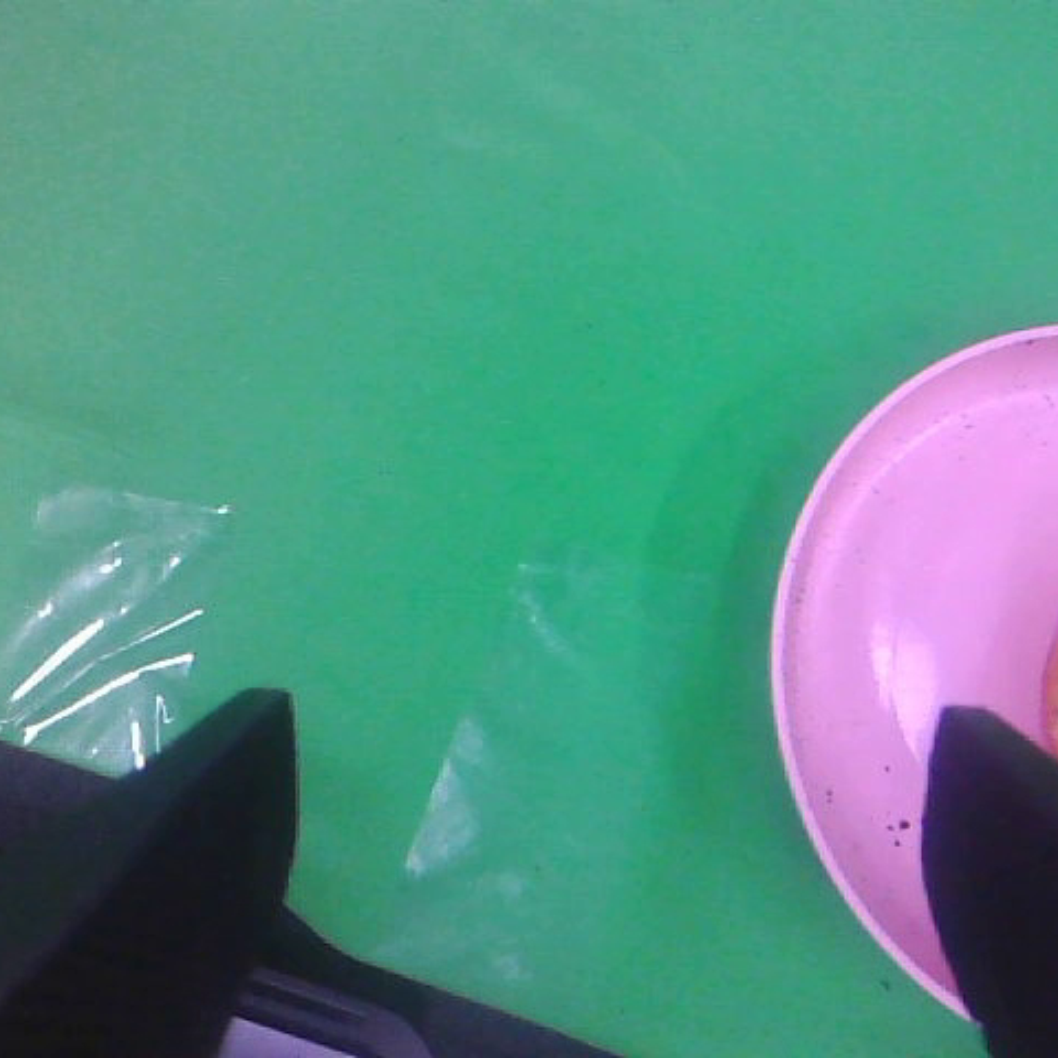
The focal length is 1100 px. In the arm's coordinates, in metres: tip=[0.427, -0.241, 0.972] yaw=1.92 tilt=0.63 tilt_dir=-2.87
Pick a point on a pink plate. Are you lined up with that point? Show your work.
Pink plate: at (1043, 452)
Where the gripper would land if lowered straight down: (569, 782)
Gap right in the picture ≈ 0.151 m
Gap up in the picture ≈ 0.102 m
Picture right, in the arm's axes = (cos(yaw), sin(yaw)) = (cos(1.92), sin(1.92)) = (-0.342, 0.940)
Picture up, in the arm's axes = (-sin(yaw), cos(yaw)) = (-0.940, -0.342)
Move = gap right × picture right + gap up × picture up = 0.151 × (-0.342, 0.940) + 0.102 × (-0.940, -0.342) = (-0.148, 0.107) m
New position = tip + move = (0.427, -0.241) + (-0.148, 0.107) = (0.279, -0.134) m
Distance to move = √((-0.148)² + 0.107²) = 0.183 m
Lined up (within 0.02 m)? 0.183 ≥ 0.02, so no
